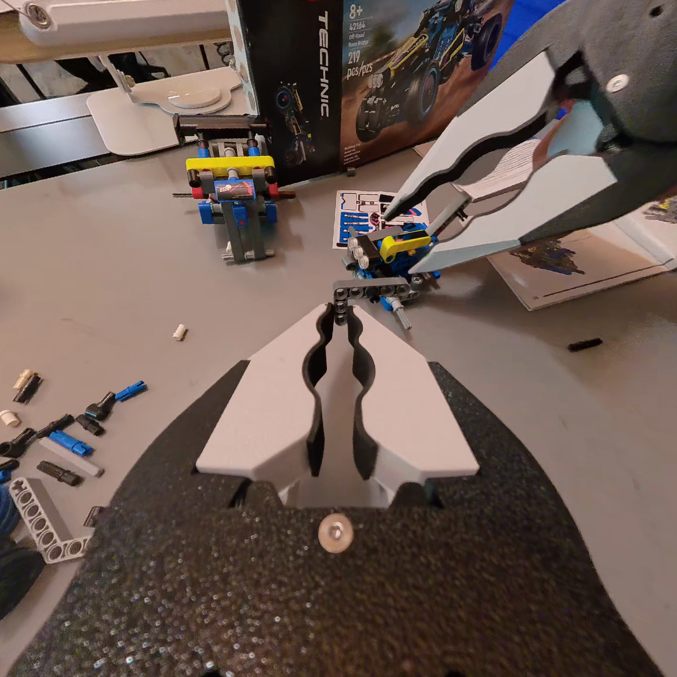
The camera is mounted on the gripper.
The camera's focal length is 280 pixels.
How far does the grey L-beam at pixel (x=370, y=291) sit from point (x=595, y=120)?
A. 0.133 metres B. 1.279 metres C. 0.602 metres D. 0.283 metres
A. 0.133 metres
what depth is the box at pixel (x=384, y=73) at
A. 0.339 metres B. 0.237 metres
B. 0.237 metres
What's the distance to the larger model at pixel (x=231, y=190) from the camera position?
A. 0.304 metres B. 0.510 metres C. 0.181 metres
C. 0.181 metres
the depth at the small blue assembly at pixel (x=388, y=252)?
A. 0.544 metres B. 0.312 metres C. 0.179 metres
C. 0.179 metres
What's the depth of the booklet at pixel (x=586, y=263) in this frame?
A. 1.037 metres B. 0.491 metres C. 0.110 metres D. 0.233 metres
D. 0.233 metres
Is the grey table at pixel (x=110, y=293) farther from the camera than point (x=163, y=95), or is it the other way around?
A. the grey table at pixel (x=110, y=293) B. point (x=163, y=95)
B. point (x=163, y=95)
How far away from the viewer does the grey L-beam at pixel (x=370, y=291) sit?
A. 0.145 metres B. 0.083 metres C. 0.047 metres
A. 0.145 metres
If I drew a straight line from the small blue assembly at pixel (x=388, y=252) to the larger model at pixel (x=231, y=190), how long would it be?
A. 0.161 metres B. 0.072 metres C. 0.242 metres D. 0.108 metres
D. 0.108 metres
